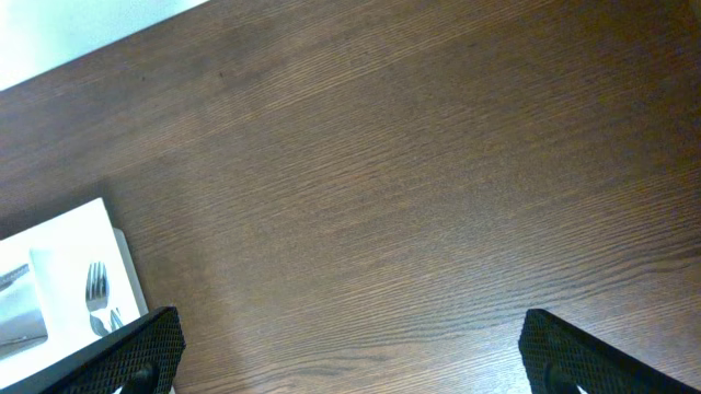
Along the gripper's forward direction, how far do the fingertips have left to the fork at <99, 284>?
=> 0.217 m
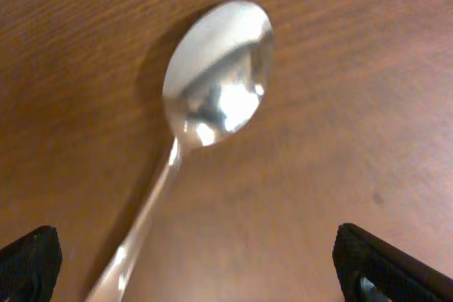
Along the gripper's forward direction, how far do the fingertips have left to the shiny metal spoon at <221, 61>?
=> 0.067 m
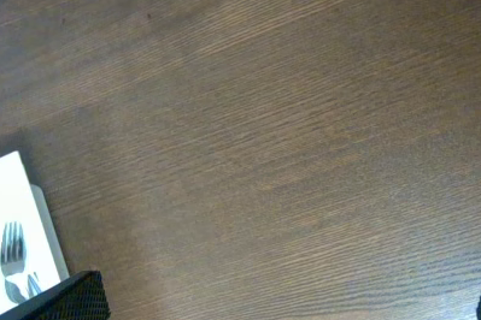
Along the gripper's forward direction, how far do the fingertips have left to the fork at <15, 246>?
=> 0.217 m
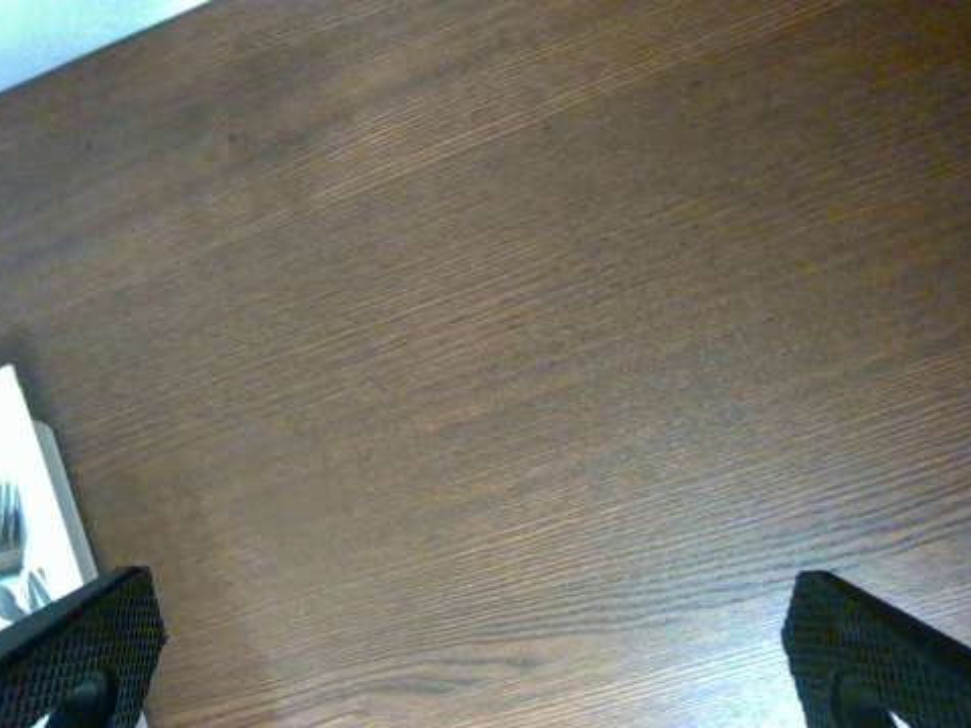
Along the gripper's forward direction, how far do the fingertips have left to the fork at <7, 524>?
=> 0.217 m
